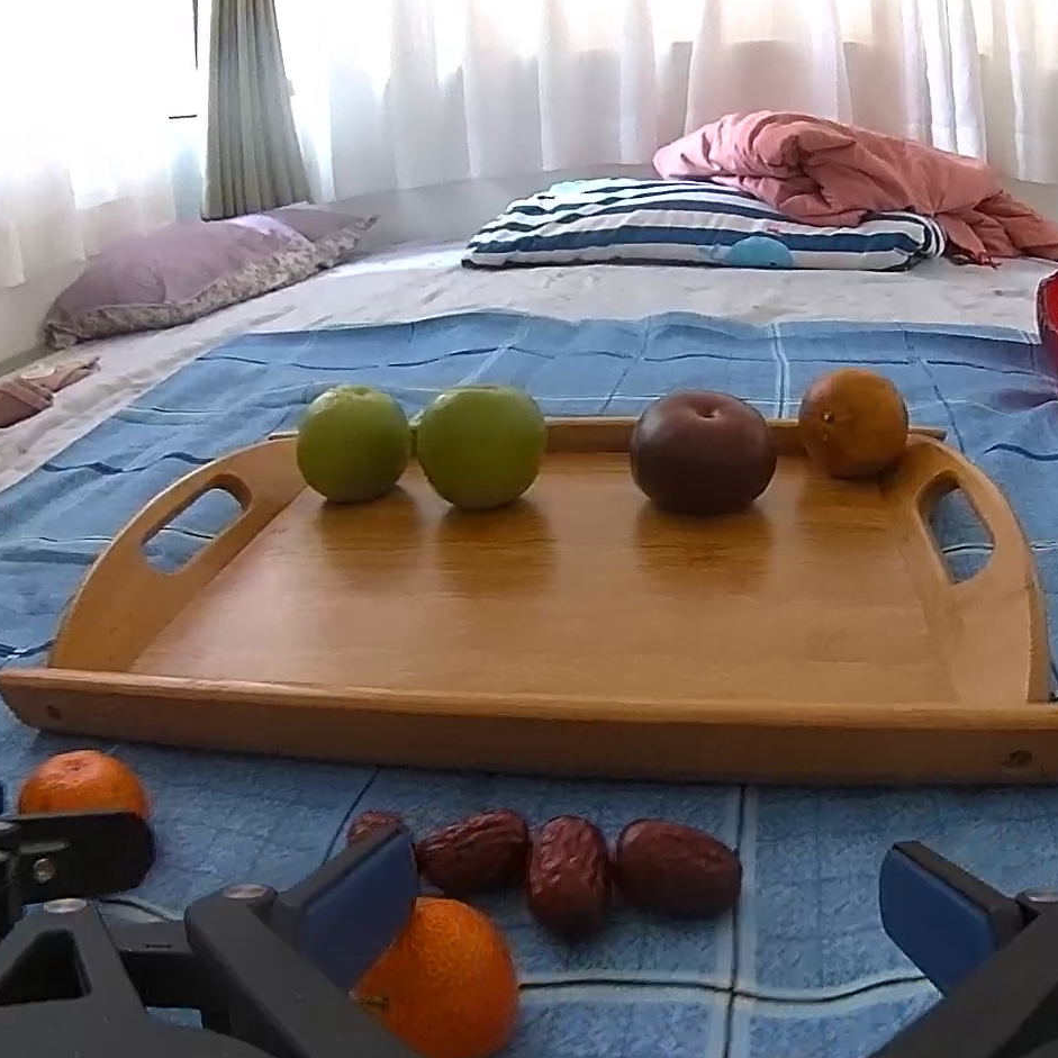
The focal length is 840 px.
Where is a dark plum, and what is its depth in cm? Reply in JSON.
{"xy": [703, 453], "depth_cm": 34.5}
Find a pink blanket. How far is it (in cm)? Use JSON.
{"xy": [841, 180], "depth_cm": 104.8}
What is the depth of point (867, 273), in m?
1.027
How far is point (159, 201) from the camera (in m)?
1.299
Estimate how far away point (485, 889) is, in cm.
19.4
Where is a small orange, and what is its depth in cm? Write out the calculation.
Location: (852, 422)
Edges: (796, 423), (909, 423)
Size in pixels = 909 - 796 = 113 px
True size ~ 5.4 cm
Distance from the camera = focal length * true size / size in pixels = 840 * 5.4 / 113 = 40.1 cm
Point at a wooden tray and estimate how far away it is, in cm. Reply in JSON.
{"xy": [548, 647], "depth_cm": 28.4}
